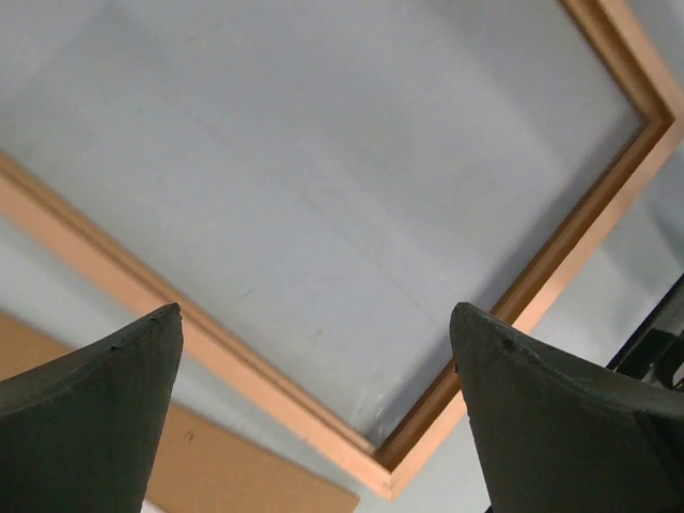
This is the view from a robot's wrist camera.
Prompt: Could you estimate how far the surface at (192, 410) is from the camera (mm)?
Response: 260 mm

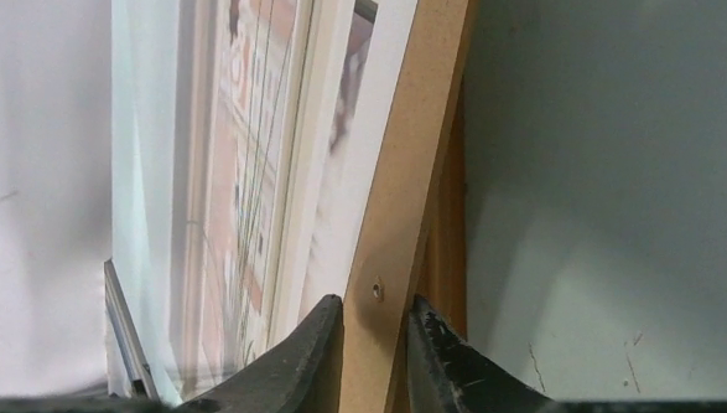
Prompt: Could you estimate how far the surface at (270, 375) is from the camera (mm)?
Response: 85 mm

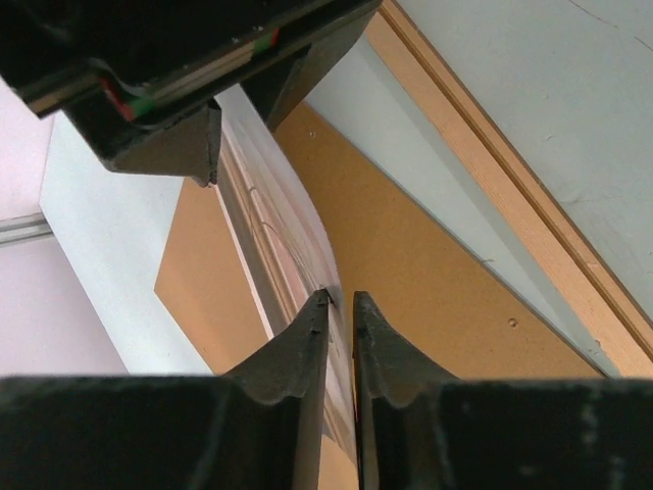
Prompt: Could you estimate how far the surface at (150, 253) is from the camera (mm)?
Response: 504 mm

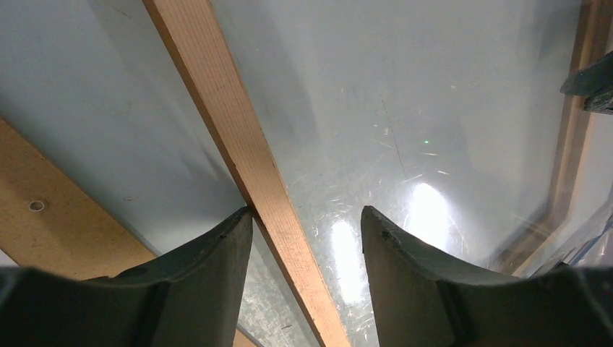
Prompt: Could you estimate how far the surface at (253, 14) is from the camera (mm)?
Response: 123 mm

